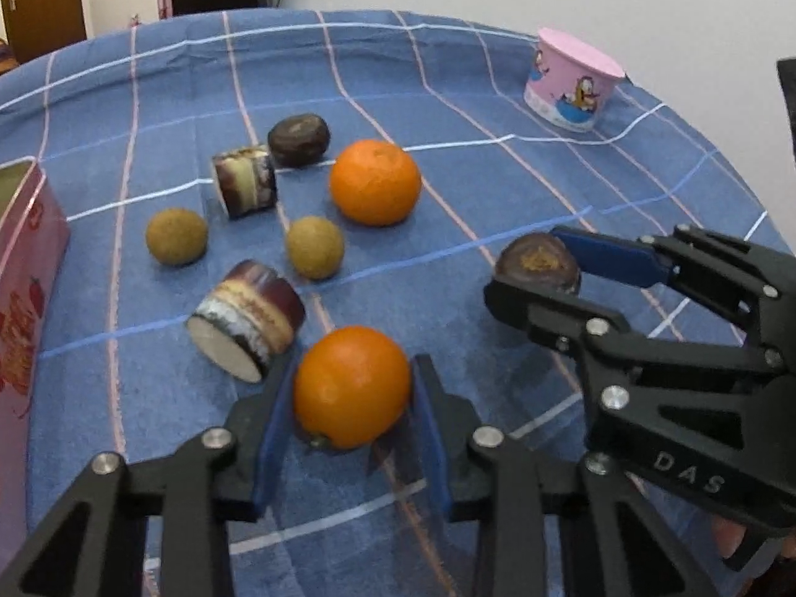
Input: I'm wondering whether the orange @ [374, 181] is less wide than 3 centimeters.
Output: no
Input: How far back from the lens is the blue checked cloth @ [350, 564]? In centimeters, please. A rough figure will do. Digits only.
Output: 9
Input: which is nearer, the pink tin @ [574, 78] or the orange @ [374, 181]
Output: orange
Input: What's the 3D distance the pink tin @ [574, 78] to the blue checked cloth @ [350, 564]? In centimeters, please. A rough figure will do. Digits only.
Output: 40
